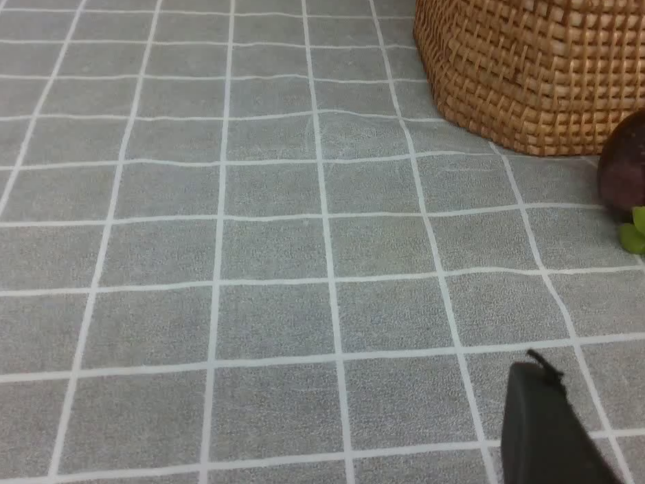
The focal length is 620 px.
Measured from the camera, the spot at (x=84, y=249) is 0.266 m away.
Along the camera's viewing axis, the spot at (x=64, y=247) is 0.267 m out.
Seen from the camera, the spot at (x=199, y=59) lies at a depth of 0.379 m.
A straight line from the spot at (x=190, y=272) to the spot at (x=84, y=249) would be 0.046 m long.
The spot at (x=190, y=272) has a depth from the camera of 0.259 m.
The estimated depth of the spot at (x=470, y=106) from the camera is 0.328 m.
